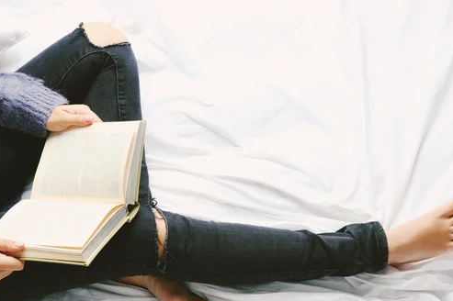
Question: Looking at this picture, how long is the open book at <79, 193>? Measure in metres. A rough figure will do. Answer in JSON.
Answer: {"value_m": 0.3}

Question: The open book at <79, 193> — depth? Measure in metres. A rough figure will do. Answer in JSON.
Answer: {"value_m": 1.3}

